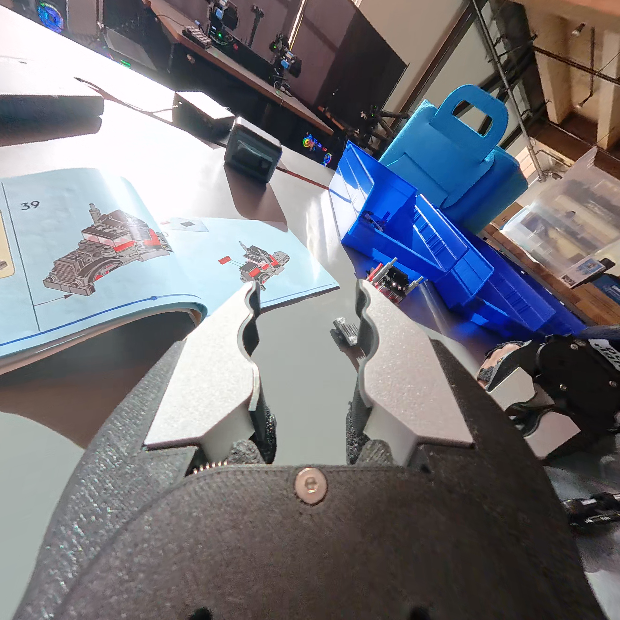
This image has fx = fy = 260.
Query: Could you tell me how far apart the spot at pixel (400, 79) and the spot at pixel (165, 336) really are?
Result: 536.9 centimeters.
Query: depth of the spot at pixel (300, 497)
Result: 5.0 centimeters.
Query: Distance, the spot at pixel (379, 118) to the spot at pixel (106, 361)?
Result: 416.3 centimeters.
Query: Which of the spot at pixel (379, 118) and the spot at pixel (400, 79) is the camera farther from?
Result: The spot at pixel (400, 79).
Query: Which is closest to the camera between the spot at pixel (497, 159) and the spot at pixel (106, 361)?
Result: The spot at pixel (106, 361).
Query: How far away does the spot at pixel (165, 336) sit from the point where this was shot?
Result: 16.9 centimeters.
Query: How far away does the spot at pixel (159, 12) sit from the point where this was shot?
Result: 157.6 centimeters.
